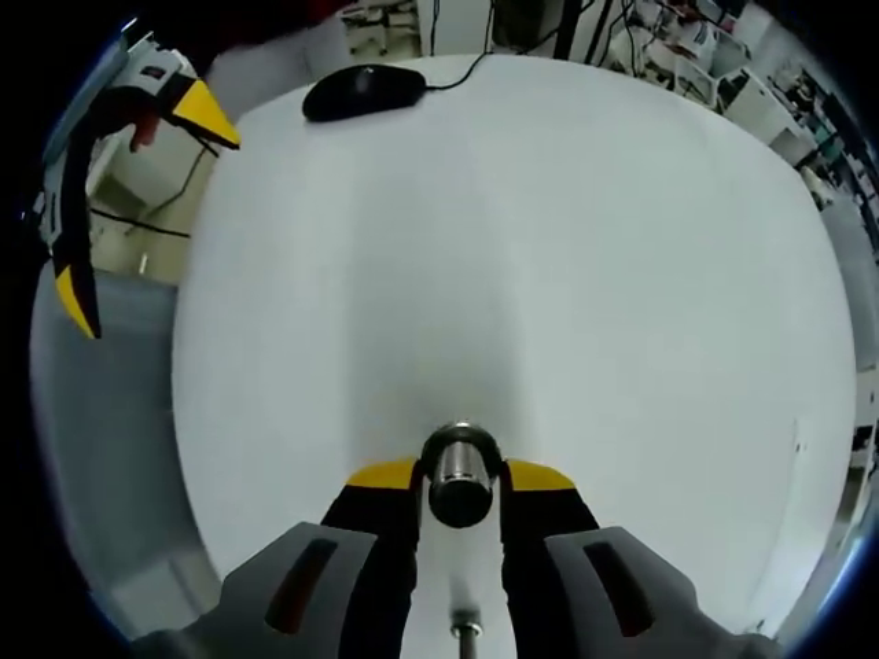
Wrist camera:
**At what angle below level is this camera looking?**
77°

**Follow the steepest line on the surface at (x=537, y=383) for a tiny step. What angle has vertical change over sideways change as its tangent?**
0°

